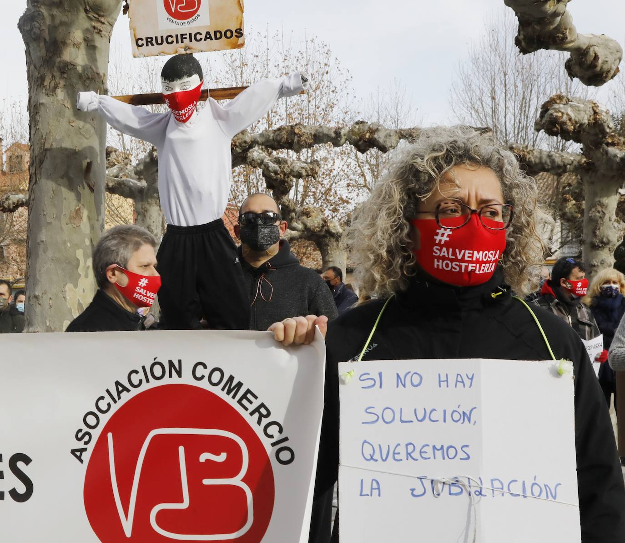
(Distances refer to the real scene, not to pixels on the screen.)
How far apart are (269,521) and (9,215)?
3030 cm

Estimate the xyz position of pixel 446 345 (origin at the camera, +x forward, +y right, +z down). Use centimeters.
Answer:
(181, 34, 19)

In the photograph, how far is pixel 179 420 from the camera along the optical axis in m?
2.09

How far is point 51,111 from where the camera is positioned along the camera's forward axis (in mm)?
5074

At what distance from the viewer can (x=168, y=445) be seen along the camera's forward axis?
6.86 ft

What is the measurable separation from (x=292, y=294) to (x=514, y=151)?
9.30 metres

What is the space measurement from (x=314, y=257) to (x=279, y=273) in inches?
1171

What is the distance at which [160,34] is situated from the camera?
13.1 feet

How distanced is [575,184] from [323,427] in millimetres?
24737

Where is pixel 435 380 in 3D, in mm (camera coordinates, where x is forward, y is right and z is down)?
(1695, 294, 259)

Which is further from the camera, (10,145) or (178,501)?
(10,145)

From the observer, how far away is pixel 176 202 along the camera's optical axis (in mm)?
3760

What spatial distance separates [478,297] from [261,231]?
2482mm

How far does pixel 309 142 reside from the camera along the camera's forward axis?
11.6 metres

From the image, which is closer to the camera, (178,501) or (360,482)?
(360,482)

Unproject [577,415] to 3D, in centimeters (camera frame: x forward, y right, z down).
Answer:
(178, 66, 36)

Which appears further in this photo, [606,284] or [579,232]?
[579,232]

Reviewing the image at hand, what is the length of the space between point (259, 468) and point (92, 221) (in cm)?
365

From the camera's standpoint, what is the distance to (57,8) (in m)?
5.12

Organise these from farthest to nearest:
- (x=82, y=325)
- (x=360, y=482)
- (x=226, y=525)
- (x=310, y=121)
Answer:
(x=310, y=121) → (x=82, y=325) → (x=226, y=525) → (x=360, y=482)

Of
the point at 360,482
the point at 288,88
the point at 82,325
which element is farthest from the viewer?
the point at 288,88

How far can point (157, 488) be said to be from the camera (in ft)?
6.81

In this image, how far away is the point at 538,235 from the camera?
6.81 ft
